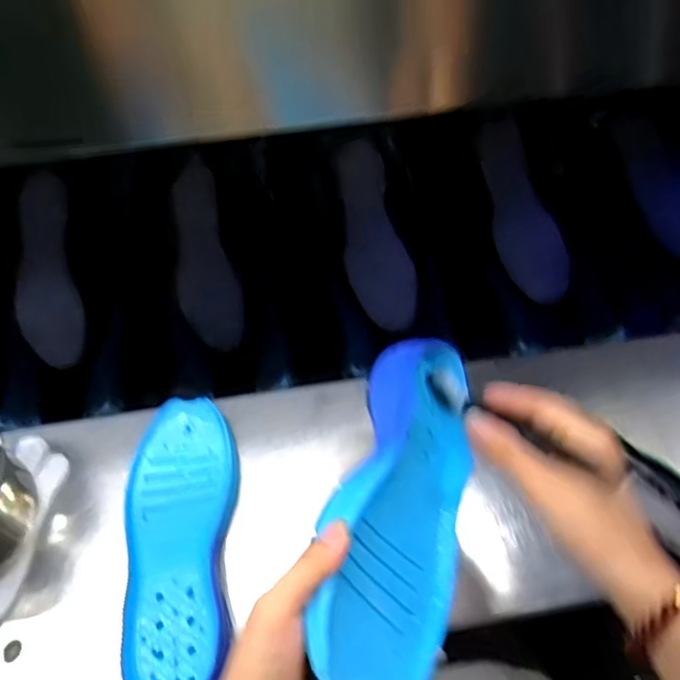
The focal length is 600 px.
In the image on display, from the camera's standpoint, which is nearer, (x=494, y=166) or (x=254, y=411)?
(x=254, y=411)

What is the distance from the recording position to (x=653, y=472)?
0.52 m

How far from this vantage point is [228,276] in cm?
67.7

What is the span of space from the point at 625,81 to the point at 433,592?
873 millimetres

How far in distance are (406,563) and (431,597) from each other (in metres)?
0.03

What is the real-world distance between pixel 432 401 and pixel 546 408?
0.10 meters

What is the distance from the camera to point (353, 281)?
687 mm

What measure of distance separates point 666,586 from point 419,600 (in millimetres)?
127

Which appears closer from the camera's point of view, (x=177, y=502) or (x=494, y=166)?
(x=177, y=502)

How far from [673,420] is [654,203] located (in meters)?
0.30

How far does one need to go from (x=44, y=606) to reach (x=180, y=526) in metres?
0.24

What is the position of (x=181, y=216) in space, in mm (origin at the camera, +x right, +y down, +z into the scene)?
(-185, -144, 702)

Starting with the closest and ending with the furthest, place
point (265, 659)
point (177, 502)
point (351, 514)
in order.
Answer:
point (265, 659), point (351, 514), point (177, 502)

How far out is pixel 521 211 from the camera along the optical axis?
2.326 feet

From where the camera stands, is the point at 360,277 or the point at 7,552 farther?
the point at 360,277

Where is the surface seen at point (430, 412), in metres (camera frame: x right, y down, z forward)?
(0.065, 0.052, 0.435)

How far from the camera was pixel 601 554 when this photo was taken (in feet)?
0.99

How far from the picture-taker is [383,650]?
12.16 inches

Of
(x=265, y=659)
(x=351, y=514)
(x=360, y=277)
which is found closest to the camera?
(x=265, y=659)

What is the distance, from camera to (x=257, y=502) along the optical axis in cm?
55.3

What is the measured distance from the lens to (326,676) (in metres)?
0.27

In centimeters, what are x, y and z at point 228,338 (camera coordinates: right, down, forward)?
(-12.4, -0.2, 66.7)

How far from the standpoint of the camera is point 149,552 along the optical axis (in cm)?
50.0
